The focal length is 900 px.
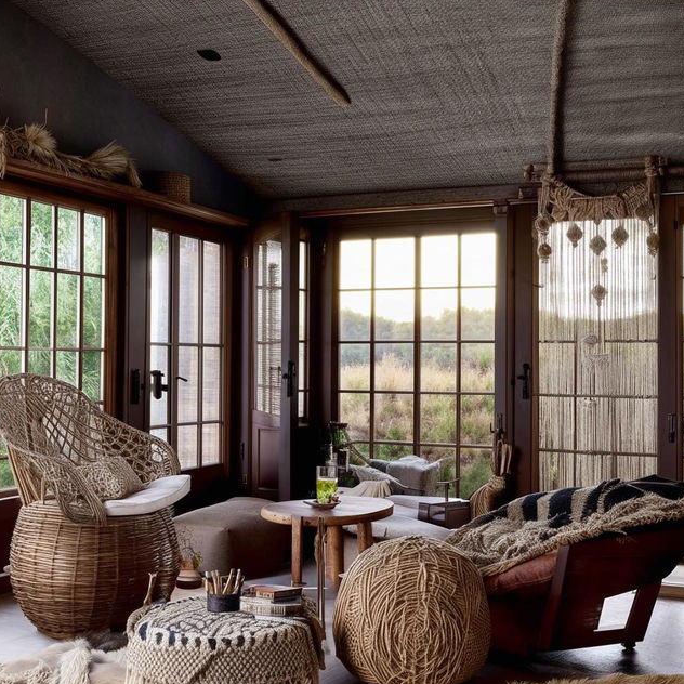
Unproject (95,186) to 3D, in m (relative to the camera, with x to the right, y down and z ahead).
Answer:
(-1.26, -0.79, 4.62)

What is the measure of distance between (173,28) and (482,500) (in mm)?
3046

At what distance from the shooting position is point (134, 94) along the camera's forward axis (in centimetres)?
505

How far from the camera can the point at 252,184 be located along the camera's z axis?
5.91m

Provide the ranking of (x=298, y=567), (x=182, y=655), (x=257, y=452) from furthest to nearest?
1. (x=257, y=452)
2. (x=298, y=567)
3. (x=182, y=655)

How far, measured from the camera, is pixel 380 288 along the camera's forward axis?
19.6ft

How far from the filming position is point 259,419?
5832 millimetres

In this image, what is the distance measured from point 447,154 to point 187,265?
1710 millimetres

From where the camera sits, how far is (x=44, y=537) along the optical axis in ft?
12.1

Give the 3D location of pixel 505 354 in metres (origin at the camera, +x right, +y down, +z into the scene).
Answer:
(0.97, 0.07, 5.32)

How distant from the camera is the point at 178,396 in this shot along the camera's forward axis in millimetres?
5445

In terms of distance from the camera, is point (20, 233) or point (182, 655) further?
point (20, 233)

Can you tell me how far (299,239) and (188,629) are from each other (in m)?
3.44

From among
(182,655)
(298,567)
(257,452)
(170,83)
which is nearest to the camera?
(182,655)

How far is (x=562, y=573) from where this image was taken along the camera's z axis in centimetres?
314

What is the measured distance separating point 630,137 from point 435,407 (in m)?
2.19

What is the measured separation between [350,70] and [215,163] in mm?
1494

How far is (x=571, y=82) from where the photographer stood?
4.32m

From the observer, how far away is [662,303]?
501cm

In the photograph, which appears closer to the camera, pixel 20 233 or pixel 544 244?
pixel 20 233

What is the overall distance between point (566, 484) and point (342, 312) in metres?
1.92

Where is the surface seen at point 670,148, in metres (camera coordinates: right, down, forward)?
(1.76, -1.03, 4.84)

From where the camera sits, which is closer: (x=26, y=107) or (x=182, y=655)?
(x=182, y=655)
